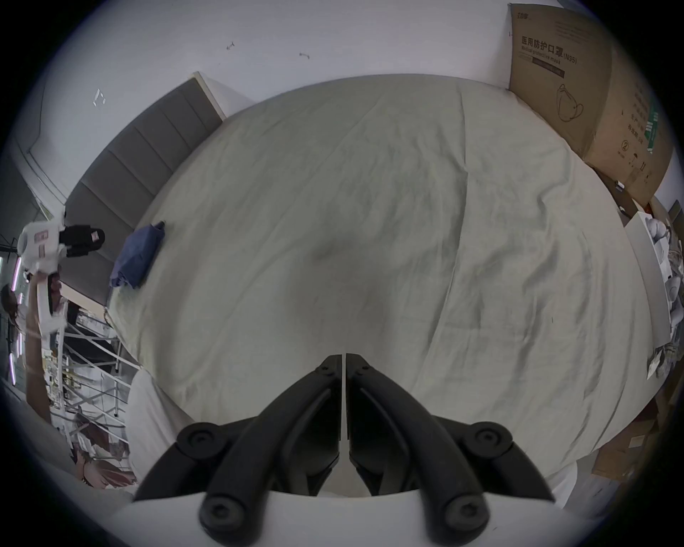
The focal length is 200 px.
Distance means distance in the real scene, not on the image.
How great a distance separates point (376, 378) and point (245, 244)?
250 millimetres

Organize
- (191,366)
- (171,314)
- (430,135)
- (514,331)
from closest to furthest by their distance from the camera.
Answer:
(514,331), (191,366), (171,314), (430,135)

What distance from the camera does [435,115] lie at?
0.319 metres

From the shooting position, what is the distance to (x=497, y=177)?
21.7cm

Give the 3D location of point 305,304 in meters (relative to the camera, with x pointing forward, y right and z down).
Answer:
(0.202, -0.037, 0.031)

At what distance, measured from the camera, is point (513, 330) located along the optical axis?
142 millimetres

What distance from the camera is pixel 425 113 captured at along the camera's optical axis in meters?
0.329

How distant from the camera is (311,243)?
0.233 metres

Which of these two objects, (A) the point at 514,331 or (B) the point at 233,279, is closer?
(A) the point at 514,331

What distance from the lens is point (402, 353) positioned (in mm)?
162

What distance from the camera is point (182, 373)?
0.652ft

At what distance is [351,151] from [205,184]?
1.219 feet

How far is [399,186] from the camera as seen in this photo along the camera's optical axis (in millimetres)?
242

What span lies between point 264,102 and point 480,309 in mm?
1126

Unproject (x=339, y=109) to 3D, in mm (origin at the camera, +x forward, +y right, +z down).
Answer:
(408, -5, -422)

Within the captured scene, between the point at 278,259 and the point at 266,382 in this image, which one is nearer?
the point at 266,382

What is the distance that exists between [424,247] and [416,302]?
0.060 m

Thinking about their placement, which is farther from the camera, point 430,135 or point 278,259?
point 430,135

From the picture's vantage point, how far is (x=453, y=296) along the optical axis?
0.561 feet

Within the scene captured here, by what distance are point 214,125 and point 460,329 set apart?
133.1cm

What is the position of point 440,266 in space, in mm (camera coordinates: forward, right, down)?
(186, 98, -7)

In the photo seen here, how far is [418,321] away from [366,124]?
38.7cm

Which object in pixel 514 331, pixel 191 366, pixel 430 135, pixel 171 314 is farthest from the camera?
pixel 430 135
